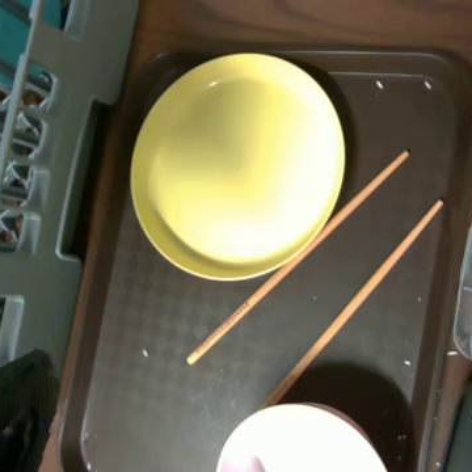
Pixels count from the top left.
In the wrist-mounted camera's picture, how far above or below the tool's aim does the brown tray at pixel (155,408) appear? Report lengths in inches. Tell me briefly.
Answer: Just 8.5 inches down.
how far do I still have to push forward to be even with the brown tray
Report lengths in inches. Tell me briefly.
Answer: 7.7 inches more.
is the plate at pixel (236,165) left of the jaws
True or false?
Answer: true
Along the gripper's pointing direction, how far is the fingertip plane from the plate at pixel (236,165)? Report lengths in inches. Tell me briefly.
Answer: Approximately 11.0 inches.
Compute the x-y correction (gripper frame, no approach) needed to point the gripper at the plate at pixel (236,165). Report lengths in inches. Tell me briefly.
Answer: Shift 0.9 inches left and 1.0 inches down.
